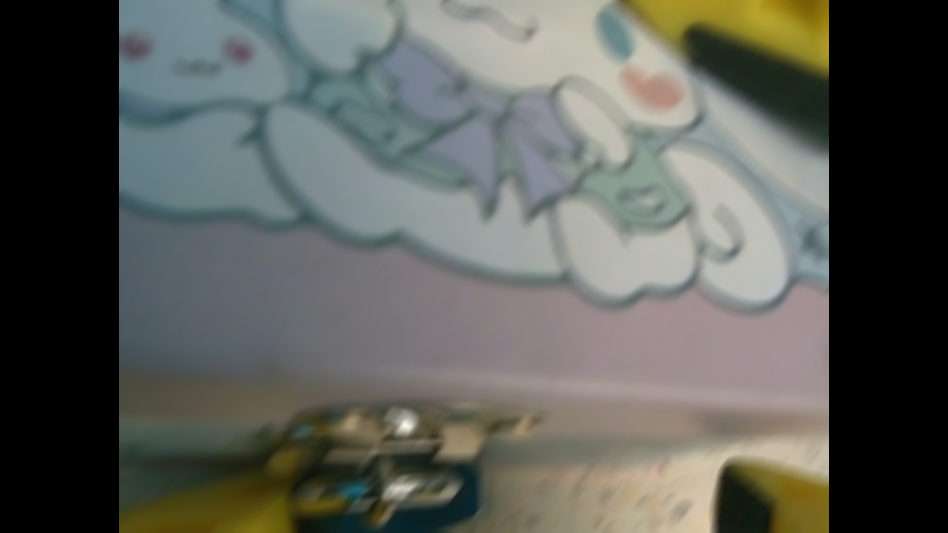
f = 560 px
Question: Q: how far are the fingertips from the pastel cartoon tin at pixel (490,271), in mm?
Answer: ~59 millimeters

